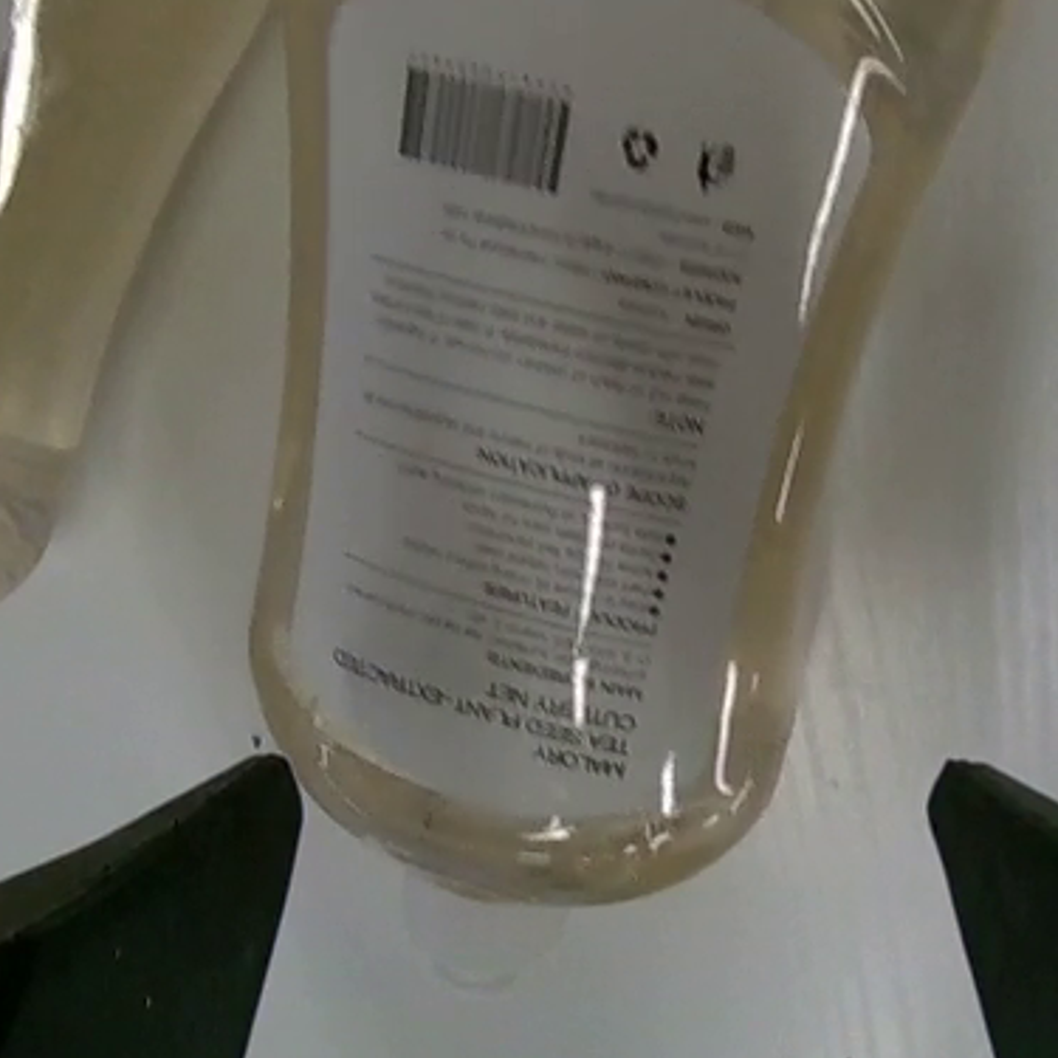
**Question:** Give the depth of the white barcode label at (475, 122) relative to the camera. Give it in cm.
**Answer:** about 12.6cm

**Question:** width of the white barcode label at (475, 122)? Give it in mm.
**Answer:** about 11mm

